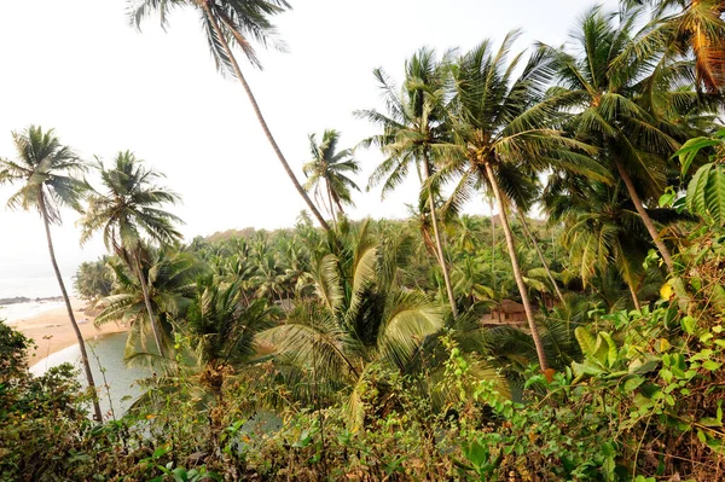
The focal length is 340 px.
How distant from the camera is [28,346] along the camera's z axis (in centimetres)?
530

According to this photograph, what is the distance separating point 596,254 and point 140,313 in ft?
59.9

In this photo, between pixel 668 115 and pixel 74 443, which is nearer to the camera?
pixel 74 443

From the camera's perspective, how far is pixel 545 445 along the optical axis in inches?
63.3

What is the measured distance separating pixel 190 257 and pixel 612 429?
56.2 ft

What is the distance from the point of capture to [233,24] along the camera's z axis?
33.9ft

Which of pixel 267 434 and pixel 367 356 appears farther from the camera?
pixel 367 356

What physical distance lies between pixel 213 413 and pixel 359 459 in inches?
45.8

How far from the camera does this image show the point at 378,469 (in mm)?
1780

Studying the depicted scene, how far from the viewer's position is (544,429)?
1635mm

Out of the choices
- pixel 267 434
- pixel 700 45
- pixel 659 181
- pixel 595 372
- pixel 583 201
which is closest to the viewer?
pixel 595 372

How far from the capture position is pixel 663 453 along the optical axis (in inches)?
57.1

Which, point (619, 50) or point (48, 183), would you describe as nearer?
point (619, 50)

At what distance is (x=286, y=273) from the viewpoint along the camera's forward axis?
27.2 meters

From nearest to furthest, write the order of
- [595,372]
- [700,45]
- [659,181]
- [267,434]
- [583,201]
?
[595,372] < [267,434] < [700,45] < [659,181] < [583,201]

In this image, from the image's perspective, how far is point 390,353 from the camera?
631 cm

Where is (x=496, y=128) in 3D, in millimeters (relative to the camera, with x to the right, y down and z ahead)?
(3215, -2706, 8211)

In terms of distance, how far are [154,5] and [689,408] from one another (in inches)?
555

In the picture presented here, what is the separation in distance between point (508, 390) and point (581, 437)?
443 cm

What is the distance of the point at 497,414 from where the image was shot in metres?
1.98

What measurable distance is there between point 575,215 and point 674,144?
446 centimetres

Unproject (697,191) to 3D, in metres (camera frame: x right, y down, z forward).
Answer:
(1.61, -0.24, 1.64)

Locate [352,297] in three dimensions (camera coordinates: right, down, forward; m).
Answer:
(-0.20, 1.09, 6.54)
